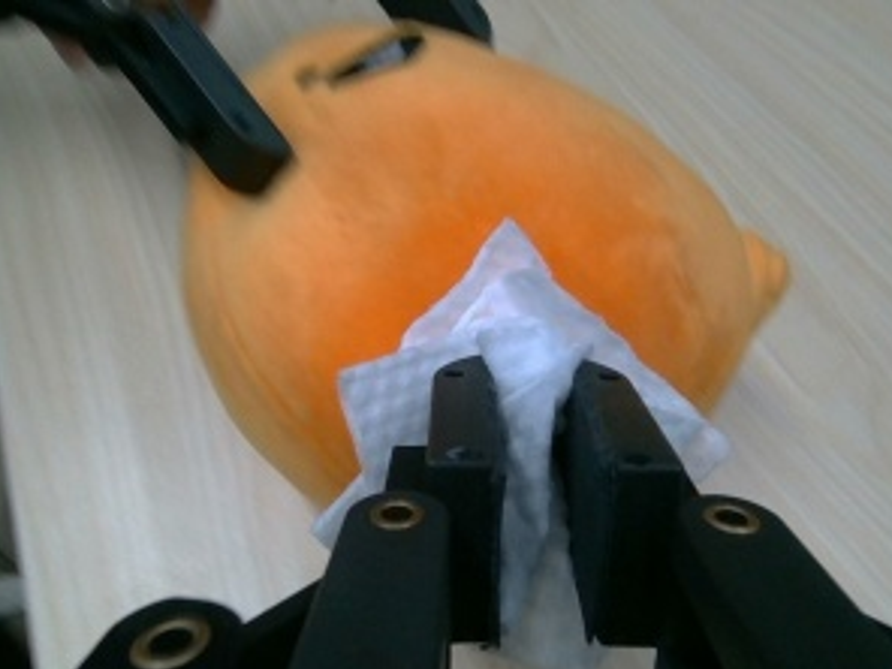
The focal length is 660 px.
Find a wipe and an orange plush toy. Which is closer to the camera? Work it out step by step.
Wipe: pixel (507, 317), depth ≈ 9.3 cm
Orange plush toy: pixel (444, 143), depth ≈ 13.3 cm
Compare the depths: 9.3 < 13.3
Answer: wipe
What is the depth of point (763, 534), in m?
0.066
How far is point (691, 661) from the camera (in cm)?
6.8
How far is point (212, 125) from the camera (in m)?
0.137
